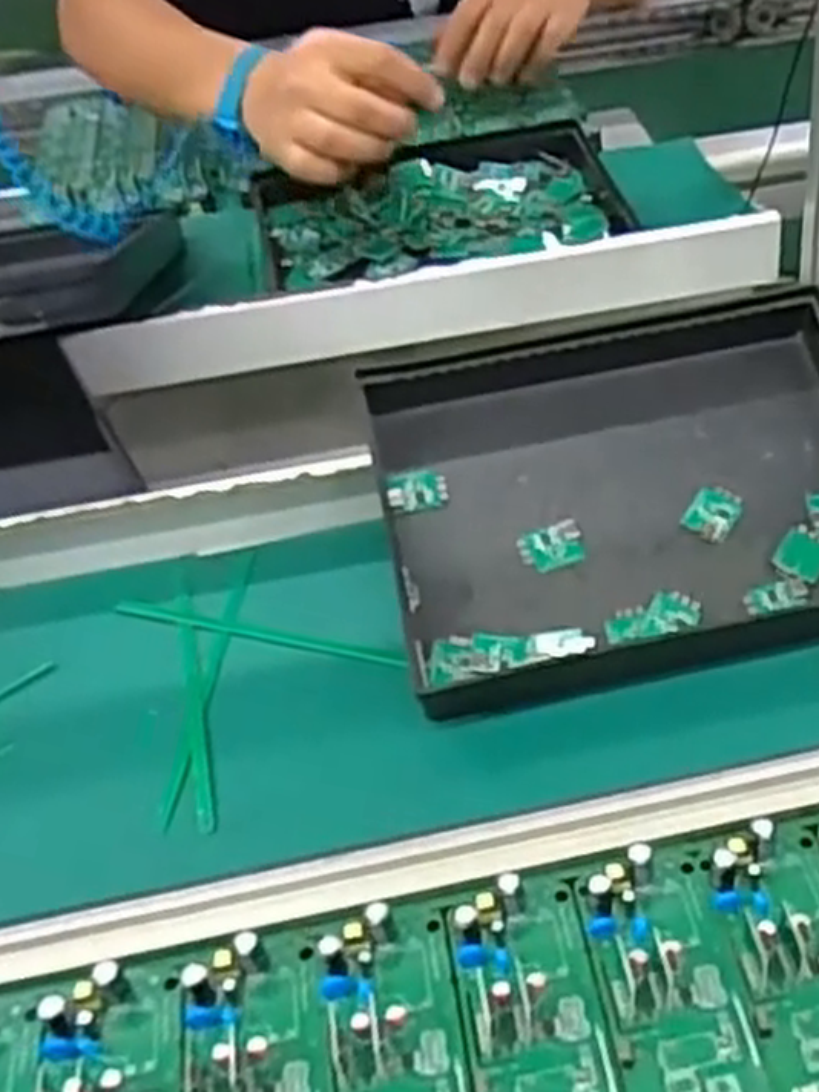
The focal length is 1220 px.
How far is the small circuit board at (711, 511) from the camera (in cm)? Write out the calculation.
Edge pixels: (728, 490), (698, 537)
True span: about 2.5 cm
Span in pixels = sqrt((728 - 698)^2 + (537 - 490)^2) = 56 px
Depth = focal length * true span / span in pixels = 1220 * 2.5 / 56 = 54.5 cm
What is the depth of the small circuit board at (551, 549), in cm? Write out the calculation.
Edge pixels: (521, 559), (583, 536)
True span: about 2.9 cm
Span in pixels = sqrt((583 - 521)^2 + (559 - 536)^2) = 66 px
Depth = focal length * true span / span in pixels = 1220 * 2.9 / 66 = 53.6 cm
